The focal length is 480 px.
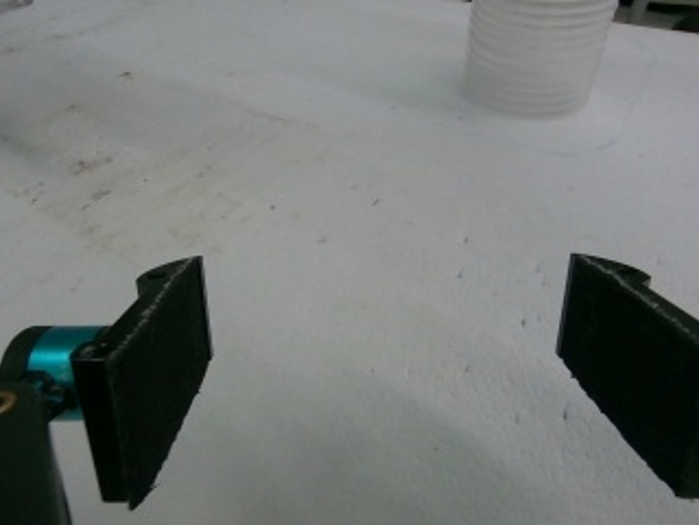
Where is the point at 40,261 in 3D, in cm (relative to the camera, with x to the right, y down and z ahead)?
(-12.3, 0.0, 18.4)

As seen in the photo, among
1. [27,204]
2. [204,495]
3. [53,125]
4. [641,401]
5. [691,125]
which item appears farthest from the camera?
[53,125]

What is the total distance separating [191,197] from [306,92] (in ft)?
0.37

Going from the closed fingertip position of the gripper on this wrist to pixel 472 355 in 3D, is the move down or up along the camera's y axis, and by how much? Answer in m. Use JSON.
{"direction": "down", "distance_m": 0.022}

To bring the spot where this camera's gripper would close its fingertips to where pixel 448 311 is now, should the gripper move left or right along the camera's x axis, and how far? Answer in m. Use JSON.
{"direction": "right", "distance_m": 0.028}

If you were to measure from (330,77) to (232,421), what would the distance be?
23.4 centimetres

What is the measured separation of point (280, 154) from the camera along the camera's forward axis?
23.6 cm

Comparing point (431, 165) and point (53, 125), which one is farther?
point (53, 125)

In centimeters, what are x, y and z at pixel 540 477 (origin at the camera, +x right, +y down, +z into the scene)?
(4.8, 5.4, 12.1)

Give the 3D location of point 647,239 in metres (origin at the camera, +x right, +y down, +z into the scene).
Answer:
(0.113, -0.009, 0.184)

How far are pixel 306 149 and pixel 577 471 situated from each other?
7.05 inches

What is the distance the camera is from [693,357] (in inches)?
2.65

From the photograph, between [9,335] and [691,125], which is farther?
[691,125]

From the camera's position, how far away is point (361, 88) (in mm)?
289

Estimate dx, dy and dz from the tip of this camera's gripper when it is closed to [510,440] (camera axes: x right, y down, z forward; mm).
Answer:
(38, 41, 15)

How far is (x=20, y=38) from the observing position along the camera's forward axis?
37.9cm

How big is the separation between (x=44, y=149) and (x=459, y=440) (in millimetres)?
251

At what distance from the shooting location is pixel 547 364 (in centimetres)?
14.5

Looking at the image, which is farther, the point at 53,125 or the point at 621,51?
the point at 621,51

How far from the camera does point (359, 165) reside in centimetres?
22.6

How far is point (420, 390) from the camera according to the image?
0.457 feet

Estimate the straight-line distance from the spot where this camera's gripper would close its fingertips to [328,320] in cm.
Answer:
5.0

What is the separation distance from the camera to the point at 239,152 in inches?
9.39

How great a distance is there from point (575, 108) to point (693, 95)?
0.07 m

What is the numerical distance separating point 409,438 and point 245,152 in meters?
0.17

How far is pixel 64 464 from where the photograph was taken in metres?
0.12

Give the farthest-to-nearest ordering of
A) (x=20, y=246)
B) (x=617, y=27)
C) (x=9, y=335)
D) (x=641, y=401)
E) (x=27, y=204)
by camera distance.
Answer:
(x=617, y=27)
(x=27, y=204)
(x=20, y=246)
(x=9, y=335)
(x=641, y=401)
